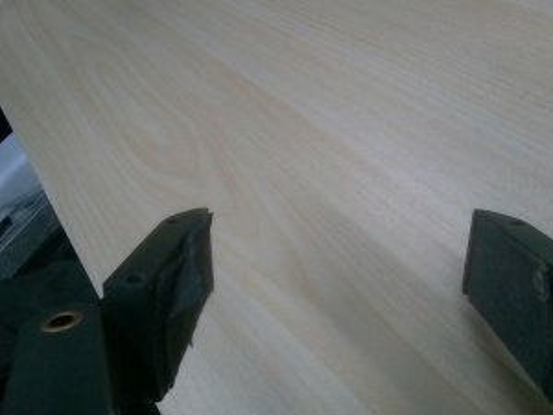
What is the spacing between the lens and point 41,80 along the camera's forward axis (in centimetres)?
26.7

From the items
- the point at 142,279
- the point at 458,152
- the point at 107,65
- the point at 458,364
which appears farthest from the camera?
the point at 107,65

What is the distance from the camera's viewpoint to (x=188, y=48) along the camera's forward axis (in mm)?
215

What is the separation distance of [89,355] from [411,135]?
12.0 cm

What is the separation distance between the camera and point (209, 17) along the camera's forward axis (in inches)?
8.66

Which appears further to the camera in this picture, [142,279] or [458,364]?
[458,364]

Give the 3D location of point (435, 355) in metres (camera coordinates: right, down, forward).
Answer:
(0.045, 0.041, 0.109)

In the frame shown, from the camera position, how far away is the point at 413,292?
119 millimetres

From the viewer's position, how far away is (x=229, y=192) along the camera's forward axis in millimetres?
164

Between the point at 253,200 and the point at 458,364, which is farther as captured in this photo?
the point at 253,200

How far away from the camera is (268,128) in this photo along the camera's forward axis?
16.9 centimetres

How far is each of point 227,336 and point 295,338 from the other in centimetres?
2.5

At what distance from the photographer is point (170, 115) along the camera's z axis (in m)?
0.20

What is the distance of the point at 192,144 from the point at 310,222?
7.3cm

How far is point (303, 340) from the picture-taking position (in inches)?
5.01

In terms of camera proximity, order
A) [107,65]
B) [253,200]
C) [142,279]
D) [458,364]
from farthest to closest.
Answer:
[107,65] → [253,200] → [458,364] → [142,279]

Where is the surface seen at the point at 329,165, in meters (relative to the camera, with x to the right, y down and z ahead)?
(0.020, -0.016, 0.150)

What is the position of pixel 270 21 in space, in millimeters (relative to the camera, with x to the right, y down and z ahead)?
(-3, -92, 197)

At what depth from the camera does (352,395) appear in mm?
115

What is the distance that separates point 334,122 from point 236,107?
50mm

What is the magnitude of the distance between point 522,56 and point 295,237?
101 millimetres

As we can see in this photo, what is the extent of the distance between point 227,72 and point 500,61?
11.9 centimetres
